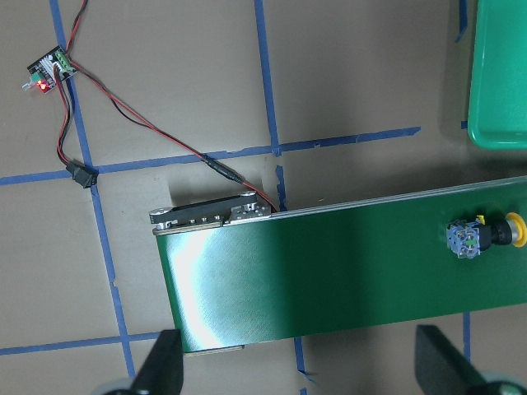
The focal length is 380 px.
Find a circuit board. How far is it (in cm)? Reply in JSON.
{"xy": [41, 70], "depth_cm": 45.7}
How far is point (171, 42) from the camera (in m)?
0.461
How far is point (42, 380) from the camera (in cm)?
54.7
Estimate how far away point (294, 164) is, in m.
0.493
